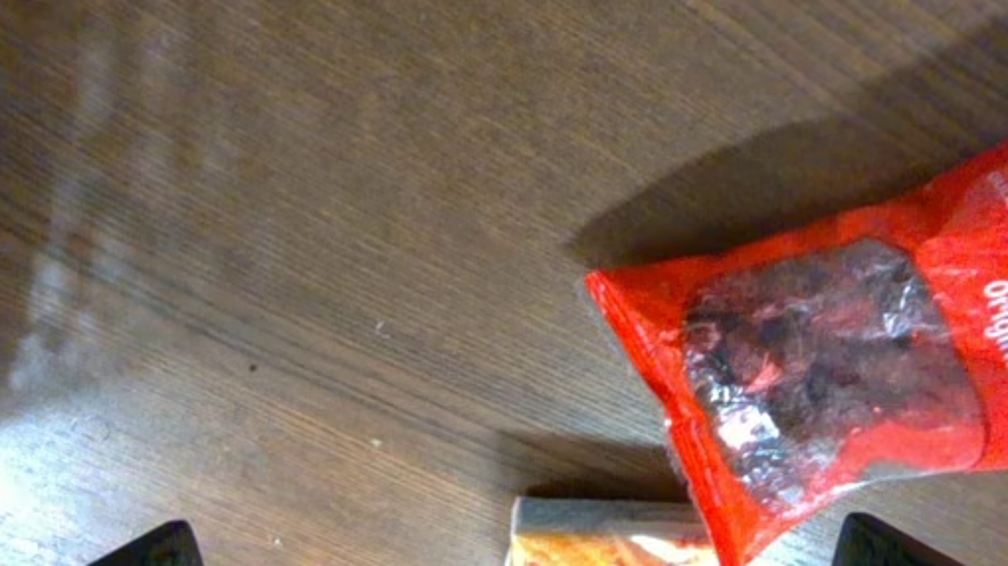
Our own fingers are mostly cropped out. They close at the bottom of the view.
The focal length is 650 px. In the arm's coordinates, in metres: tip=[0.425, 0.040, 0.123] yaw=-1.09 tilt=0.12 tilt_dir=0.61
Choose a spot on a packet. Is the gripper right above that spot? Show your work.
Packet: at (902, 343)
Spot straight below the gripper: (526, 298)
Offset right in the image: about 0.108 m
Offset up in the image: about 0.000 m
Image right, in the arm's axes = (cos(yaw), sin(yaw)) = (cos(-1.09), sin(-1.09)) = (0.462, -0.887)
Image up, in the arm's axes = (-sin(yaw), cos(yaw)) = (0.887, 0.462)
Move = offset right * image right + offset up * image up = 0.108 * (0.462, -0.887) + 0.000 * (0.887, 0.462) = (0.050, -0.096) m
Target = tip + move = (0.425, 0.040) + (0.050, -0.096) = (0.475, -0.056) m
Distance to move = sqrt(0.050^2 + (-0.096)^2) = 0.108 m
Lined up (within 0.02 m)? 0.108 >= 0.02, so no
